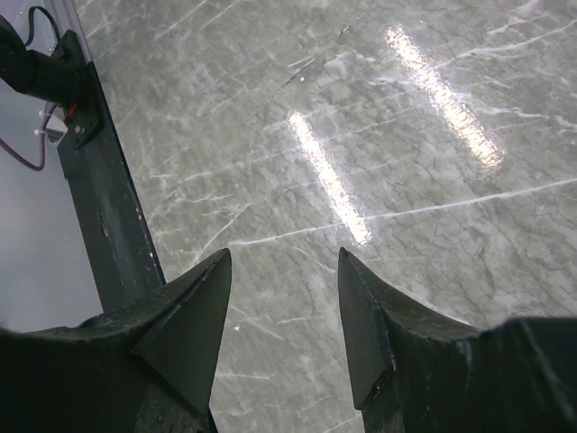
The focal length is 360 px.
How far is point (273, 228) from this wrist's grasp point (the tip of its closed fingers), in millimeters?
184

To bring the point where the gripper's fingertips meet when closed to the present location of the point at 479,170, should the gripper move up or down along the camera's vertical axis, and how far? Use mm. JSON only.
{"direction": "up", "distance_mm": 49}

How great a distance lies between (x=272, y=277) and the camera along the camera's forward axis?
1.081ft

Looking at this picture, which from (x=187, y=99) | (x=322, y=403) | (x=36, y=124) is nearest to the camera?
(x=322, y=403)

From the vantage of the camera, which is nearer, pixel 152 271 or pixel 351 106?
pixel 351 106

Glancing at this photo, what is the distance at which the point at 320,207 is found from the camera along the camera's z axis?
0.31 meters

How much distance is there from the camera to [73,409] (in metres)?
0.05

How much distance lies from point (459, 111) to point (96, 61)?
1.697 ft

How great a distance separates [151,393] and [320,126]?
0.900ft

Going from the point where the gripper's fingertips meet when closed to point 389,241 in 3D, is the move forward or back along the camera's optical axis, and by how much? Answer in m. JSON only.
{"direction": "forward", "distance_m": 0.126}

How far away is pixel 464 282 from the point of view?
24.6 centimetres

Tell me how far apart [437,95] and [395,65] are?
0.145ft

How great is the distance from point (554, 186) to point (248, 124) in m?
0.26

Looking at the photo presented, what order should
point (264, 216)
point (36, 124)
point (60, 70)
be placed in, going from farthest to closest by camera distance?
point (36, 124) > point (60, 70) > point (264, 216)

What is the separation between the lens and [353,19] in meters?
0.30

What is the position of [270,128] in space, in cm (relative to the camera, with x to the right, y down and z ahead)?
(-2.5, -8.3, 34.4)

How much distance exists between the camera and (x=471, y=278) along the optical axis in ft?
0.80

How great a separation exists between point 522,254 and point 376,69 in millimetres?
178

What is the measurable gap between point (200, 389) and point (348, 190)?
0.22 meters

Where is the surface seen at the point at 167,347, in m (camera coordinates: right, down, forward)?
(-0.028, 0.029, 0.076)

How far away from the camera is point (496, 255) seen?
237mm

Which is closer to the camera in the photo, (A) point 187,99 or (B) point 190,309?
(B) point 190,309

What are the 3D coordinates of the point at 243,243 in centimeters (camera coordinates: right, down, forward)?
(-5.1, 2.8, 35.0)

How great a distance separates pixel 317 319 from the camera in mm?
302

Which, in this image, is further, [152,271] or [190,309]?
[152,271]

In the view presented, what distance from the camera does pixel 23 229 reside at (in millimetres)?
554

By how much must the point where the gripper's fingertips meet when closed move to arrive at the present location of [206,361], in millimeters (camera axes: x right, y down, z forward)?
(-22, 26, -42)
